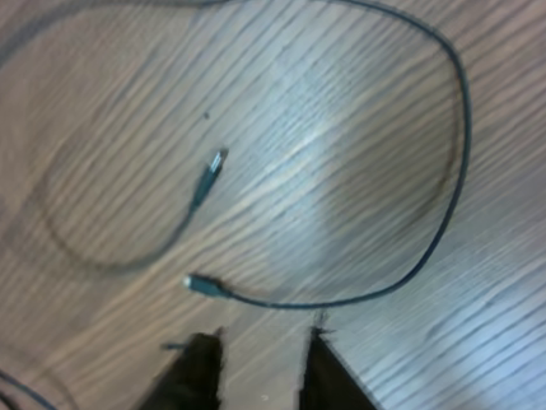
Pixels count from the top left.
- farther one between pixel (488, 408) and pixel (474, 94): pixel (488, 408)
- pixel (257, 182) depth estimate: 302 millimetres
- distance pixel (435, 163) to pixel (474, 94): 49 millimetres
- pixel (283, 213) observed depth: 304 millimetres
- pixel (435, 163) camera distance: 280 millimetres
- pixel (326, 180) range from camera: 294 millimetres
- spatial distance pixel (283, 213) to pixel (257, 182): 29 millimetres
